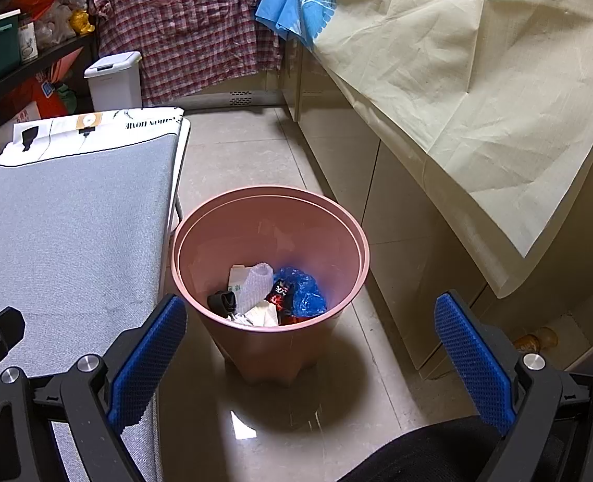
I want the depth gap: how far behind the surface at column 73, row 345 is the surface at column 55, row 185? Reply in plain English.
=> by 17.1 cm
Depth to the surface at column 429, row 288, please. Reply in plain English.
=> It's roughly 40.1 cm from the lens.
Based on this photo, what's the distance between the surface at column 73, row 345 and the surface at column 55, row 185? Reply in plain English.
=> 30.8 cm
Using depth, how far is the surface at column 429, row 288 from the surface at column 94, row 116? Reply in plain English.
=> approx 68.5 cm
Length of the straight line joining the surface at column 106, row 42 and the surface at column 305, row 462? Reply in plain English.
=> roughly 151.2 cm
